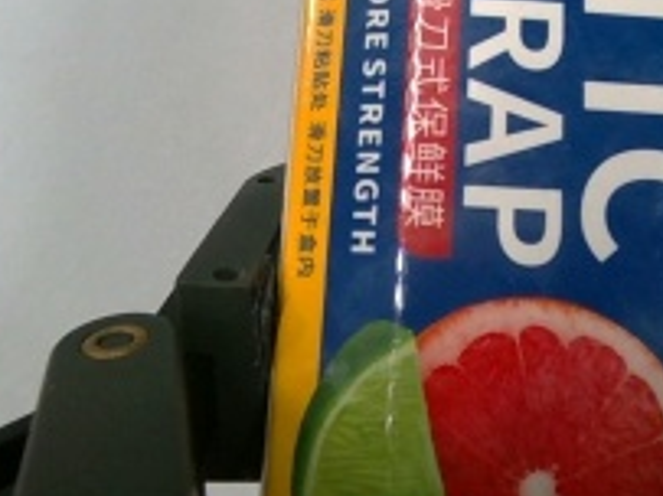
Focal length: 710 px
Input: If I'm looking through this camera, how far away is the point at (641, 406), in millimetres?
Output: Looks like 71 mm.
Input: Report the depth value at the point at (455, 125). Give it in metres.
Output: Roughly 0.078 m from the viewpoint.
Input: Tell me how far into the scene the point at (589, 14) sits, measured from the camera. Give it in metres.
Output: It's roughly 0.077 m from the lens.
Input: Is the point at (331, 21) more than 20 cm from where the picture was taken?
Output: no
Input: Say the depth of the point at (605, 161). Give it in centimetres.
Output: I'd estimate 7.5 cm.
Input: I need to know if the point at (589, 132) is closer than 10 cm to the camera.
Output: yes
